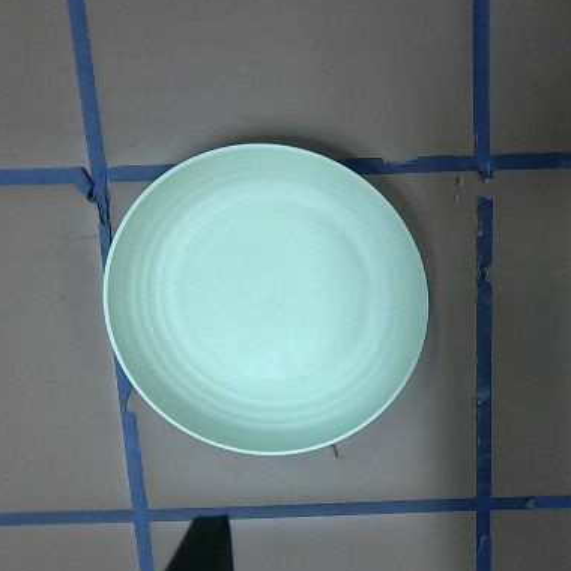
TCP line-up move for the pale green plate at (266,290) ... 9.1 centimeters left, 1.9 centimeters up
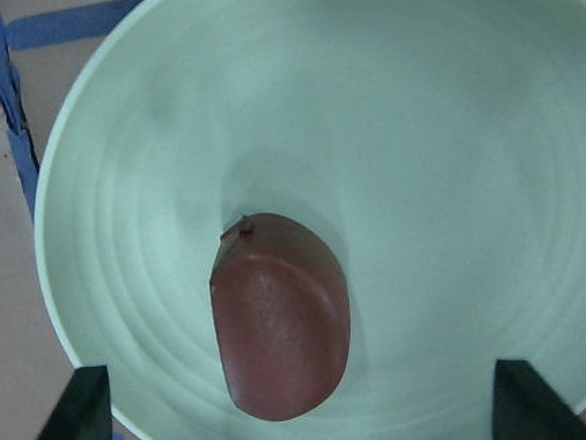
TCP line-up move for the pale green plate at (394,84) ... 3.3 centimeters right, 7.5 centimeters up
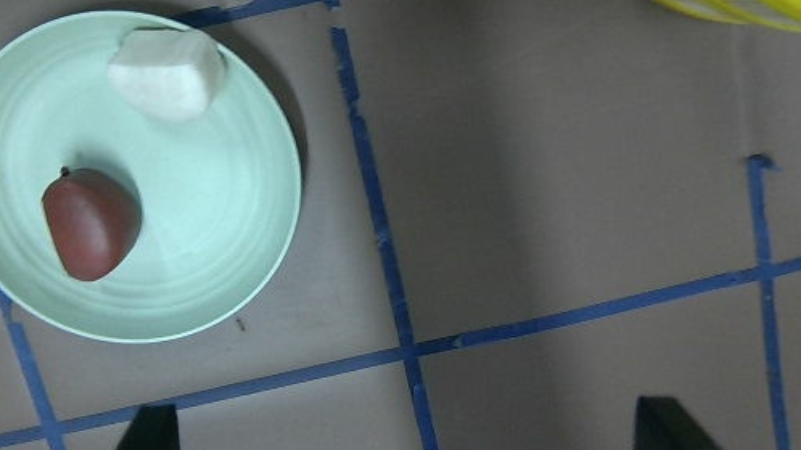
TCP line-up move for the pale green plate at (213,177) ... 9.4 centimeters left, 1.1 centimeters up
